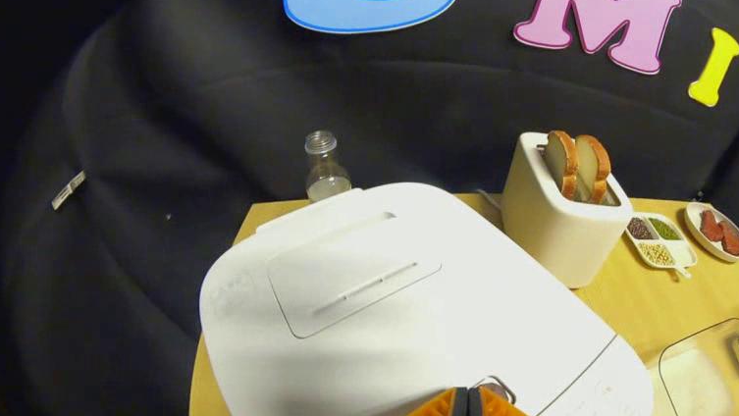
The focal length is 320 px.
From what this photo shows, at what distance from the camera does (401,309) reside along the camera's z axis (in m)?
0.173

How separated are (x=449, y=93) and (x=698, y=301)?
618mm

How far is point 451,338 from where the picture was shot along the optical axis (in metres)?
0.152

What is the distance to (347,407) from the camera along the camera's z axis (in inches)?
5.02

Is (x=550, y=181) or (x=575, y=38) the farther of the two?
(x=575, y=38)

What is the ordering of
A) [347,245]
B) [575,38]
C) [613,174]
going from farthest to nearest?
[613,174] → [575,38] → [347,245]

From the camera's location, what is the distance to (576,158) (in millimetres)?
299

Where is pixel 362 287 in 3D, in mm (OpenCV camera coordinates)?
(-6, 56, 191)

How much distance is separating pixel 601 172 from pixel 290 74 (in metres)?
0.491

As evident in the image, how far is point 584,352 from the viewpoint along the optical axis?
0.125 metres

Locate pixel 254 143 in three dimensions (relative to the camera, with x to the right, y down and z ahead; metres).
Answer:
(-0.221, -0.140, 0.557)

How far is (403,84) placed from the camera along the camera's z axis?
19.75 inches

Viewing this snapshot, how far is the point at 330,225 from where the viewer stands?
246mm

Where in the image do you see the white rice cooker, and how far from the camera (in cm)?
[383, 311], 17.4 cm

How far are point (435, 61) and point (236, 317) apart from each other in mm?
492

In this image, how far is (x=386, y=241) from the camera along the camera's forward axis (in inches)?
8.77

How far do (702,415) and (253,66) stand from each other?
879 millimetres

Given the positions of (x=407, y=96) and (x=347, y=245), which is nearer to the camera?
(x=347, y=245)
